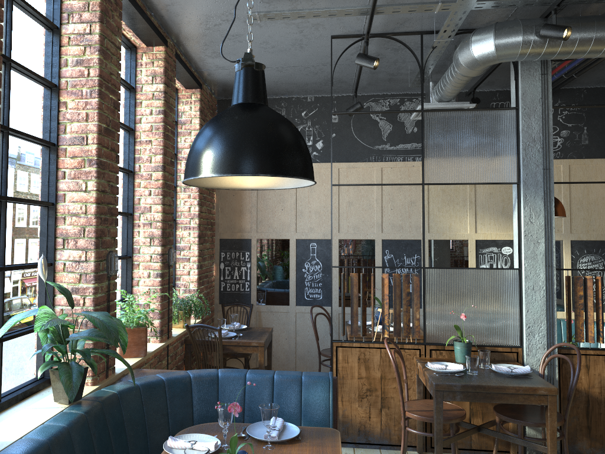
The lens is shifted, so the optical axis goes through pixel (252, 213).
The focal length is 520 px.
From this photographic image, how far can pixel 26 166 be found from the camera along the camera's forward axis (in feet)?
9.09

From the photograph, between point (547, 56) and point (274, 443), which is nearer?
point (274, 443)

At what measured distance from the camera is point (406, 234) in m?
5.84

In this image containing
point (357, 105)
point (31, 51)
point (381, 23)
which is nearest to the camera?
point (31, 51)

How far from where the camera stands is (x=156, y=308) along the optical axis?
4130 mm

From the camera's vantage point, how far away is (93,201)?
9.71 ft

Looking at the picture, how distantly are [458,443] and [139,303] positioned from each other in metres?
2.70

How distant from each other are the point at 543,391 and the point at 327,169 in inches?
131

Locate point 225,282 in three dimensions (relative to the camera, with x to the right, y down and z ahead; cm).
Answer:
(-32, 80, 610)

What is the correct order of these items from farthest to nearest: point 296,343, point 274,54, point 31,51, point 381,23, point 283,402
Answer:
point 296,343 → point 274,54 → point 381,23 → point 283,402 → point 31,51

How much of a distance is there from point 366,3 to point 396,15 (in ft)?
1.06

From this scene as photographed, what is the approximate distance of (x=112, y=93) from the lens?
125 inches

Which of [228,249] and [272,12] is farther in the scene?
[228,249]

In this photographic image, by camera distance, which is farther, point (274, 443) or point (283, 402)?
point (283, 402)

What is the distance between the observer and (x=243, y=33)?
168 inches

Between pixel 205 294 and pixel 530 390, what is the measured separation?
3.28 metres

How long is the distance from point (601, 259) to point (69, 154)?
216 inches

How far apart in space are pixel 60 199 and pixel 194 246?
2456 mm

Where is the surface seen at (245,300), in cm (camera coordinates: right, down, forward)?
(-9, 101, 606)

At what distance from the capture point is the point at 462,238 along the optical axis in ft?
18.9

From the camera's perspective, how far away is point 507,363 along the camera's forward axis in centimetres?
387

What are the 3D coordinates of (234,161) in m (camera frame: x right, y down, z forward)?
(-0.07, -0.18, 1.81)

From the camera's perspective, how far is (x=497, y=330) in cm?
404
